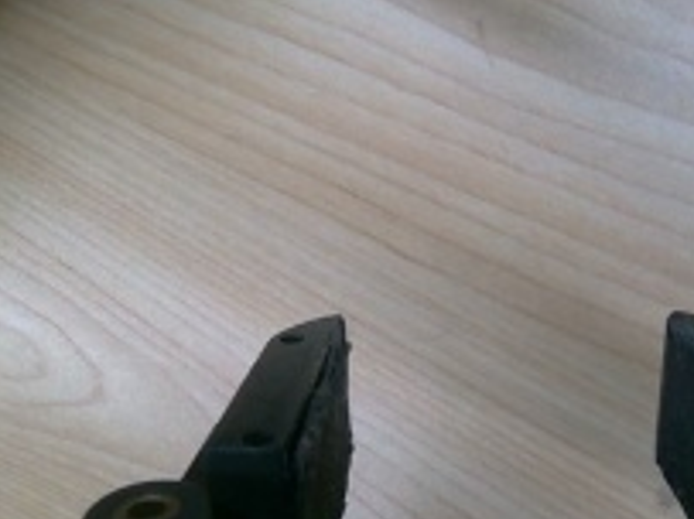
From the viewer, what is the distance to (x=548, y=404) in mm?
143

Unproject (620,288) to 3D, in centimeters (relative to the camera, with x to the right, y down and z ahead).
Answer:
(5.4, 0.6, 14.2)

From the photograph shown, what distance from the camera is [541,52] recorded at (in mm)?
149

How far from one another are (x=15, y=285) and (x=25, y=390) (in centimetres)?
2.3

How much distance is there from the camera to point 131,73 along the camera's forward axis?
166mm

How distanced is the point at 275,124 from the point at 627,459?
99 mm

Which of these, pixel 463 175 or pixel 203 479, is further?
pixel 463 175

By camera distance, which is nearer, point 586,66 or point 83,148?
point 586,66

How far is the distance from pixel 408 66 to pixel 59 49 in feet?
0.245

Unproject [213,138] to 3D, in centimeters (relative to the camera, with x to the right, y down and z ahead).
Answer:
(-2.7, -2.5, 16.2)

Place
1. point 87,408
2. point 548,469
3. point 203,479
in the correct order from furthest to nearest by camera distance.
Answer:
1. point 87,408
2. point 548,469
3. point 203,479

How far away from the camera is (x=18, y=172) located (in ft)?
0.558

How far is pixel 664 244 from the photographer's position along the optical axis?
0.462 feet

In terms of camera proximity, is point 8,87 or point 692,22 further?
point 8,87

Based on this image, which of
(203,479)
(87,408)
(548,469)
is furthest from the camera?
(87,408)

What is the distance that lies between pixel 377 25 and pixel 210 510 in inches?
4.46

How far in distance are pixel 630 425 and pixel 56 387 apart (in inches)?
4.72

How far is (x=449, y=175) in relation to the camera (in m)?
0.151

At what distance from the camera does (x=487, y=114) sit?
15.0 cm

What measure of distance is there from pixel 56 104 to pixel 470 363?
0.103 m

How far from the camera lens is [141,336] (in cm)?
16.2

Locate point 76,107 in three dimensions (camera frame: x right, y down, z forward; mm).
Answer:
(-56, -32, 168)

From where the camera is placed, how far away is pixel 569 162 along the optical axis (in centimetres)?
14.6
